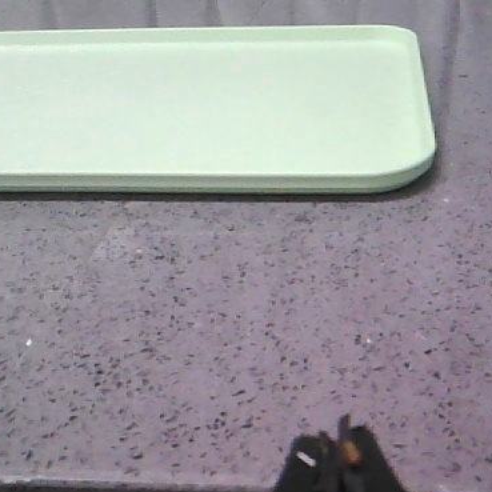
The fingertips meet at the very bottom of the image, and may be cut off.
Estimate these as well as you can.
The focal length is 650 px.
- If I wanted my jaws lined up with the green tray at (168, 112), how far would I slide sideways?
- left by 9.7 centimetres
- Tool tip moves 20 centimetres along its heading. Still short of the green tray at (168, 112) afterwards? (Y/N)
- Y
